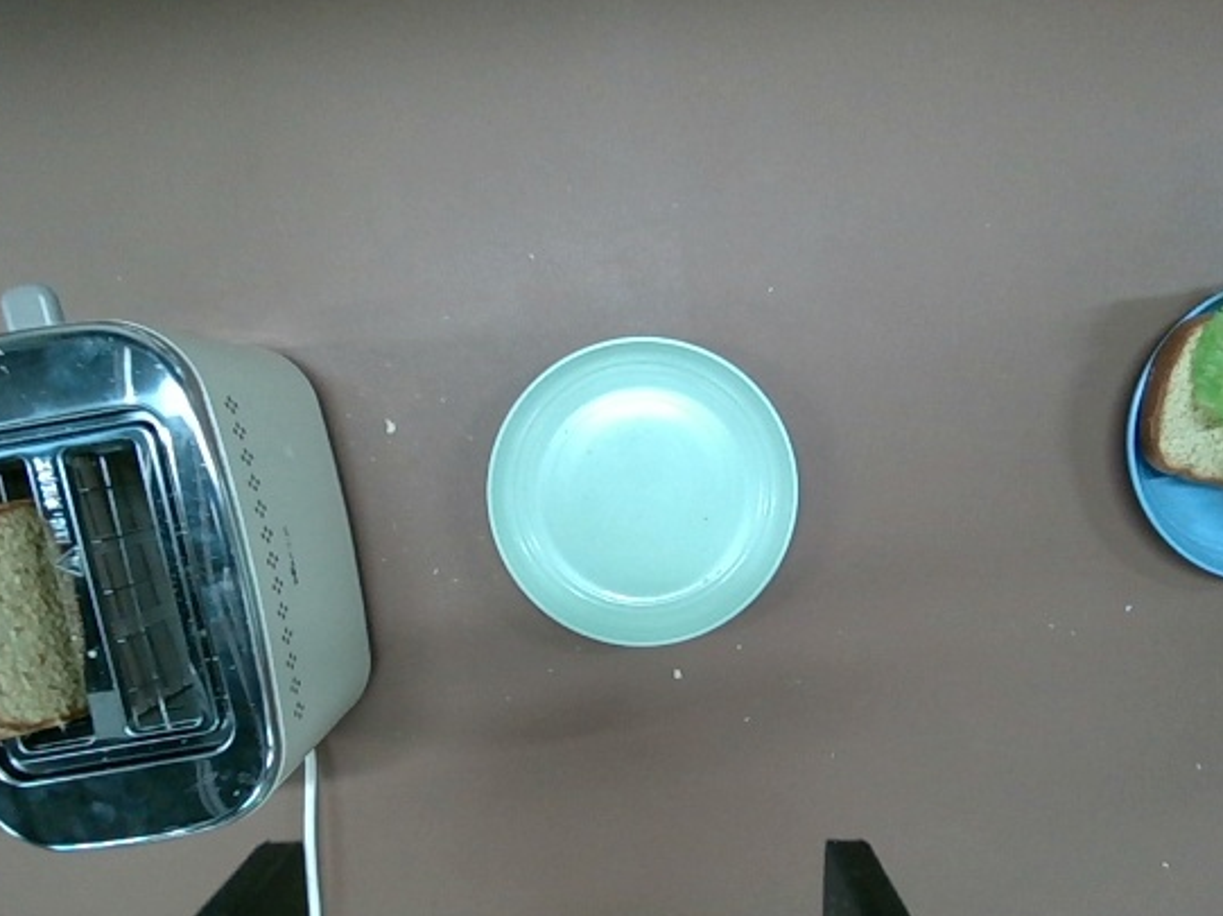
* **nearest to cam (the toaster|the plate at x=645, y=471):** The toaster
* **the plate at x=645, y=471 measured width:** 20 centimeters
